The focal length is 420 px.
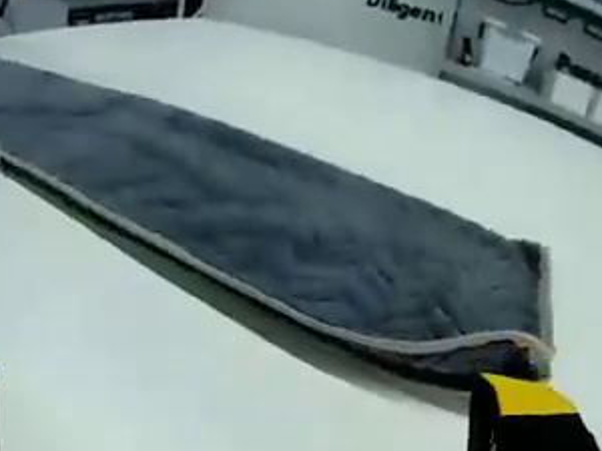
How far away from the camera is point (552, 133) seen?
0.84 meters

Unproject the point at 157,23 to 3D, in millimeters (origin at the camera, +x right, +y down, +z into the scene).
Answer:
(-375, -549, 1009)

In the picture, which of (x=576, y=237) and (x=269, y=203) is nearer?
(x=269, y=203)

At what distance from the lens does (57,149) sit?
0.878 feet

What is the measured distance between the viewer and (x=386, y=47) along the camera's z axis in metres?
2.56

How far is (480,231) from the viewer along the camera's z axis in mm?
294

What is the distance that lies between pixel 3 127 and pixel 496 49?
2.24m

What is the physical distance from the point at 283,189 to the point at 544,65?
264.4 centimetres

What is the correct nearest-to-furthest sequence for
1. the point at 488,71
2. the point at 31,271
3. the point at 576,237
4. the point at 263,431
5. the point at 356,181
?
1. the point at 263,431
2. the point at 31,271
3. the point at 356,181
4. the point at 576,237
5. the point at 488,71

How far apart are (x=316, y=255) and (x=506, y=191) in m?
0.30

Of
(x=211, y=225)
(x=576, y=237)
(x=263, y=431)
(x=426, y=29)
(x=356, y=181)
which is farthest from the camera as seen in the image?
(x=426, y=29)

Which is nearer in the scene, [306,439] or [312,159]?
[306,439]

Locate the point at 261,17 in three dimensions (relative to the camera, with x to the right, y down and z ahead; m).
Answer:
(-0.229, -1.421, 2.656)

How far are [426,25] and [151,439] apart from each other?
2.76 metres

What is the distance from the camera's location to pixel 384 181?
0.38m

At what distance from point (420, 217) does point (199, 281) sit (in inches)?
6.42

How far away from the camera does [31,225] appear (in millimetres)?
212

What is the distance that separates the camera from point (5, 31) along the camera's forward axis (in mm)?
2027

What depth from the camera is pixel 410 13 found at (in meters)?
2.40

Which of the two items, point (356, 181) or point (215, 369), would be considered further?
point (356, 181)

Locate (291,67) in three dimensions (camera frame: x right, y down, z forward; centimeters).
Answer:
(-1.0, -28.6, 73.5)

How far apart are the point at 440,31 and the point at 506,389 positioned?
2724 mm

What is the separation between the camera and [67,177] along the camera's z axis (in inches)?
9.50
